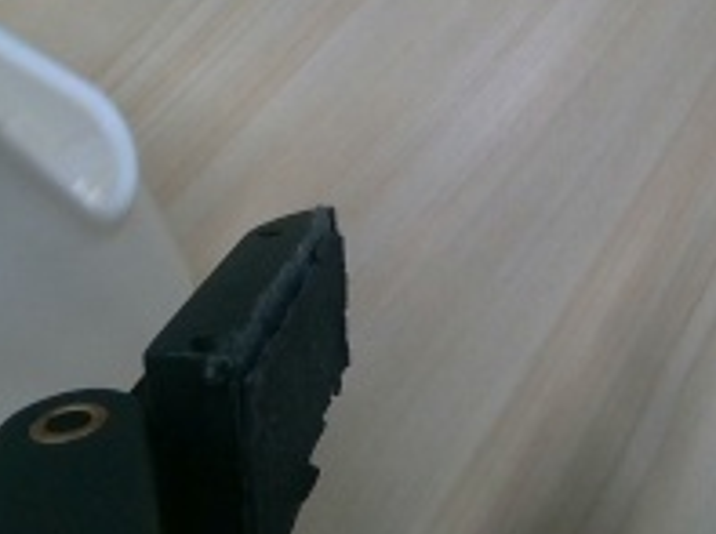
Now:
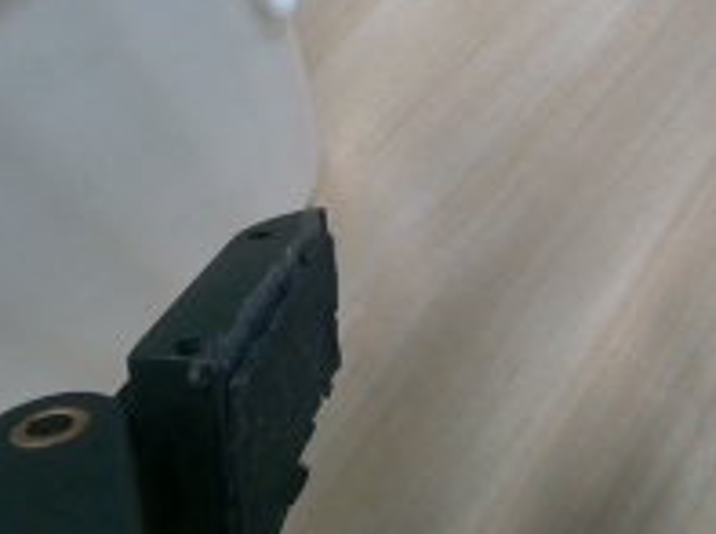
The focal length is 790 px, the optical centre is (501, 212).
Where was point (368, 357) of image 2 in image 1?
hidden
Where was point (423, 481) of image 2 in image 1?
out of view
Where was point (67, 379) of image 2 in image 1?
out of view
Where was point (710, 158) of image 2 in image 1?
[594, 260]
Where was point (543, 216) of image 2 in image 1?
[425, 324]
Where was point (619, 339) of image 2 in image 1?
[496, 453]
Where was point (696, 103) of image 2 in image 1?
[581, 203]
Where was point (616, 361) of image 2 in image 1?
[492, 476]
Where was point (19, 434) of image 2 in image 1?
on the gripper
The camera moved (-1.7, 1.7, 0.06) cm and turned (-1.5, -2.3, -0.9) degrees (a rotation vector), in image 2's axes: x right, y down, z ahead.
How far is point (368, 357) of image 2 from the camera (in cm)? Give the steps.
Match in image 1: hidden, so can't triangulate
Estimated depth: about 14.2 cm
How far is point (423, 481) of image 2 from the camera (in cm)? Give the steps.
Match in image 1: out of view, so can't triangulate
Estimated depth: about 13.2 cm
